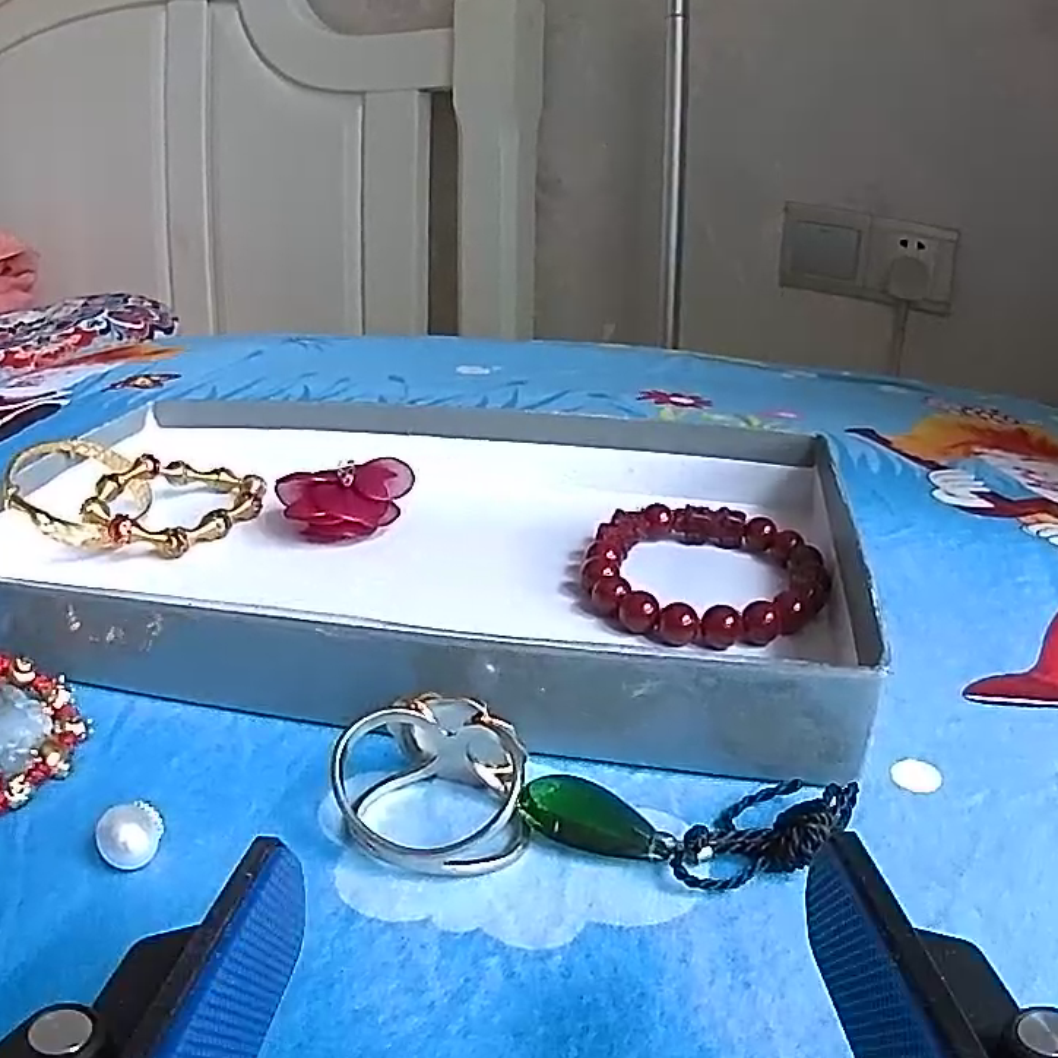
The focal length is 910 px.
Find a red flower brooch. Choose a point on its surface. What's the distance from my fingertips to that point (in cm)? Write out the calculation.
Where the fingertips would meet: at (564, 879), depth ≈ 12.9 cm
Red flower brooch: at (333, 504), depth ≈ 29.2 cm
Forward = object depth - fingertip depth = 29.2 - 12.9 = 16.3 cm
Right of the fingertips ≈ -7.5 cm
Down from the fingertips ≈ -7.8 cm
Distance = √(forward² + right² + down²) = √(16.3² + (-7.5)² + (-7.8)²) = 19.6 cm
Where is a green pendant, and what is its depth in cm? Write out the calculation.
Location: (561, 808)
Opposite edges: (522, 793), (662, 845)
Size in the image = √((662 - 522)² + (845 - 793)²) = 149 px
True size ≈ 3.1 cm
Depth = focal length × true size / size in the image = 910 × 3.1 / 149 = 18.9 cm
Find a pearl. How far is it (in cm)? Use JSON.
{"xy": [130, 835], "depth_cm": 16.7}
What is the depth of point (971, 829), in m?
0.18
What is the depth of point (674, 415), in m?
0.46
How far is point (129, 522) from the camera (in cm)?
28.2
